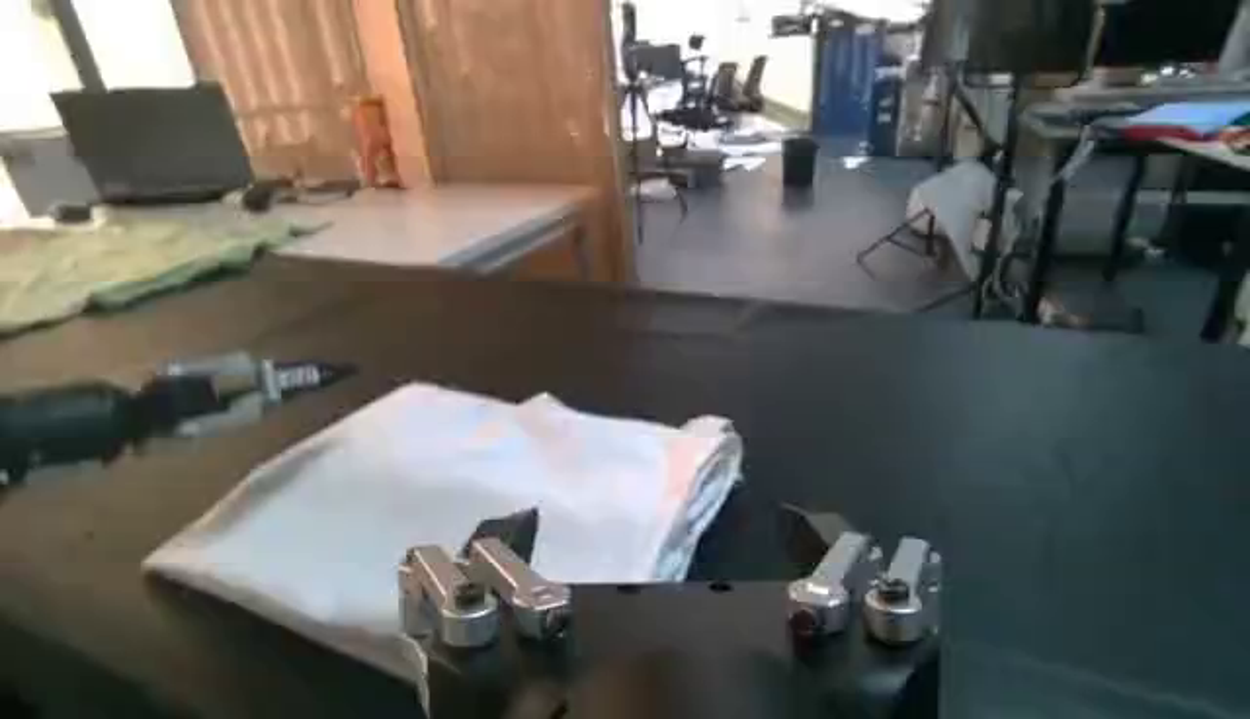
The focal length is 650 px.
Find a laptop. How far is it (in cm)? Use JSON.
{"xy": [153, 135], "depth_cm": 151.8}
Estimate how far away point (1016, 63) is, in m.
1.96
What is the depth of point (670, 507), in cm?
36.9
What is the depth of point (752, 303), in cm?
72.1
